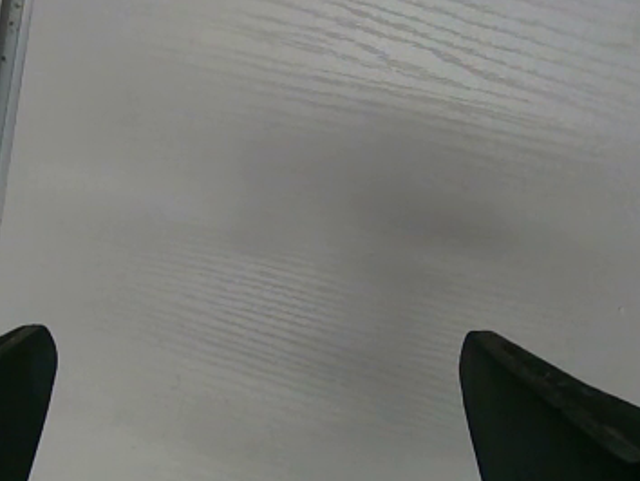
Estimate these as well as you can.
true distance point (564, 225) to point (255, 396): 12.6 centimetres.
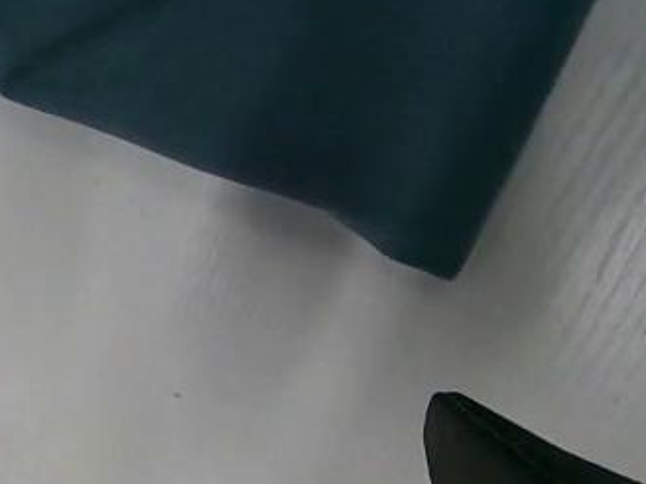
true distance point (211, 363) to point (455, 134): 10.1 centimetres.
